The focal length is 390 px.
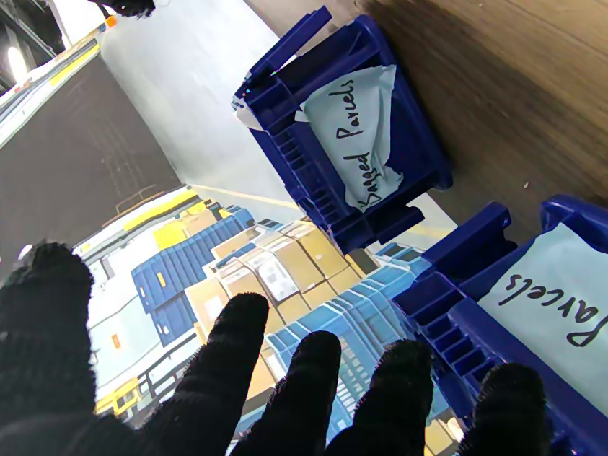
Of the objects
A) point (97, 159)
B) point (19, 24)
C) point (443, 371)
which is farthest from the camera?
point (19, 24)

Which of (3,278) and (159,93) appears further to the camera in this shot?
(159,93)

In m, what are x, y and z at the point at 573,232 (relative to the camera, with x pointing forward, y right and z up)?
(0.258, 0.166, -0.003)

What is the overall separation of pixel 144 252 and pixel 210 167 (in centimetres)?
20.3

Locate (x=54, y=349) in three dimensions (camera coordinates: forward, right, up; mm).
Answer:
(63, -43, -21)

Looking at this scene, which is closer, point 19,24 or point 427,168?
point 427,168

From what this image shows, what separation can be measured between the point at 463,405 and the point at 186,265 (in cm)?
44.2

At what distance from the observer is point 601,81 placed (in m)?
0.22

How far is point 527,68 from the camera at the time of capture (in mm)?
257

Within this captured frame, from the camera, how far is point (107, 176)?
0.77m

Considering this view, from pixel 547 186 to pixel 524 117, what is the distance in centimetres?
5.8

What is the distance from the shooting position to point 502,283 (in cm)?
26.7

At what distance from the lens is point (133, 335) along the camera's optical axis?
584mm

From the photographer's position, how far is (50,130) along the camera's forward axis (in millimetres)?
871

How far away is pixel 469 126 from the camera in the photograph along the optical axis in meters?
0.35

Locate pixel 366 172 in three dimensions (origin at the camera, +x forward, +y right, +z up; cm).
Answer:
(40.3, 6.0, 5.5)

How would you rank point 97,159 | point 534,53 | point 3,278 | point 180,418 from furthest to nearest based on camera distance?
1. point 97,159
2. point 3,278
3. point 534,53
4. point 180,418

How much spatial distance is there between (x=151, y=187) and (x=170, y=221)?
0.335 feet

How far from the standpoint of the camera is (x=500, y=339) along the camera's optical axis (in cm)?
22.5

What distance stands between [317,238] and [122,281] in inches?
13.10

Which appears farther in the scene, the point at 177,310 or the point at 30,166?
the point at 30,166

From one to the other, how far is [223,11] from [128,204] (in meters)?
0.49

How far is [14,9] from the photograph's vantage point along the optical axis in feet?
12.66
